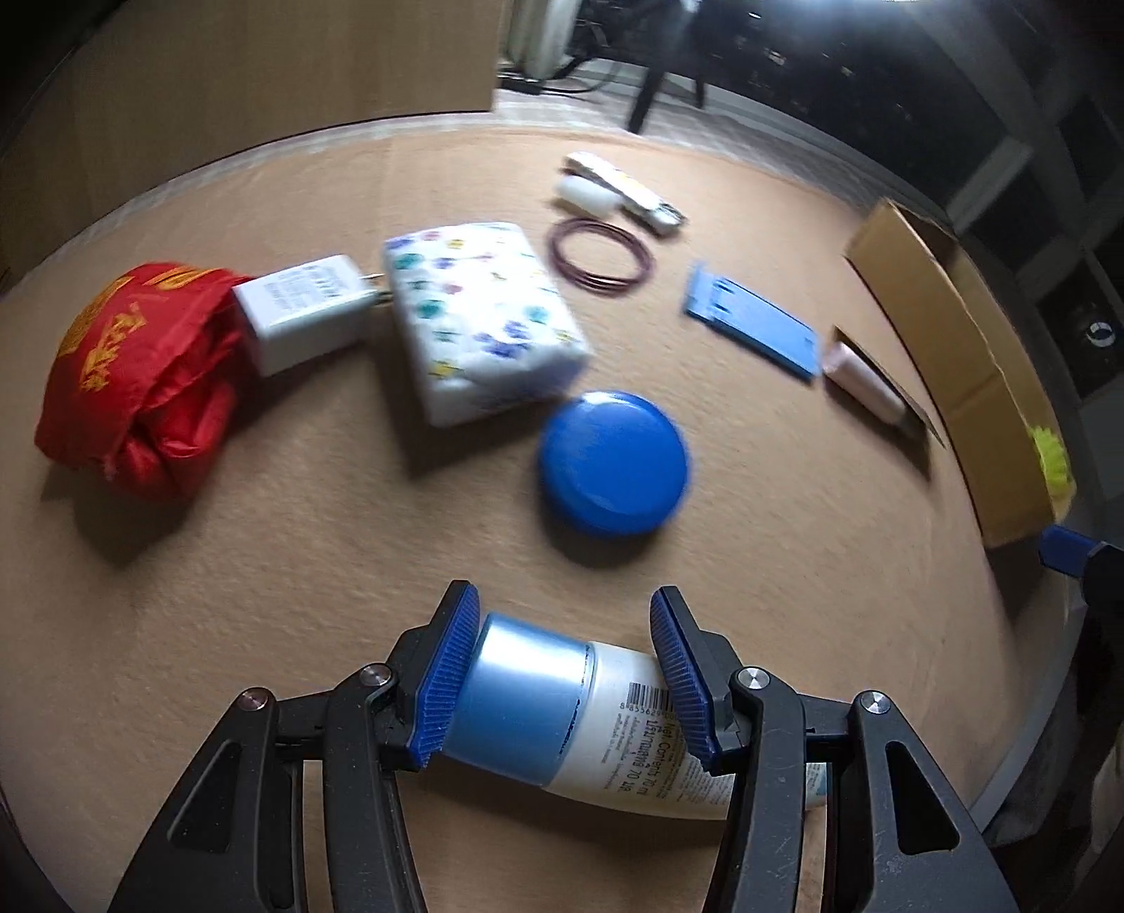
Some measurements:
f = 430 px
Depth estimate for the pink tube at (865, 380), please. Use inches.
6.8 inches.
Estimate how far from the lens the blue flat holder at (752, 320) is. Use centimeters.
Maybe 18.6 centimeters.
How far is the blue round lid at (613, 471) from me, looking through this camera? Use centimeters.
I'd estimate 13.2 centimeters.
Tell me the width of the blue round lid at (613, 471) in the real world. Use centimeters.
roughly 5.0 centimeters
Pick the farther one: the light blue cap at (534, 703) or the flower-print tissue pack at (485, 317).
Farther: the flower-print tissue pack
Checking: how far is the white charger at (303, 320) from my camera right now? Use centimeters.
The depth is 11.8 centimeters.
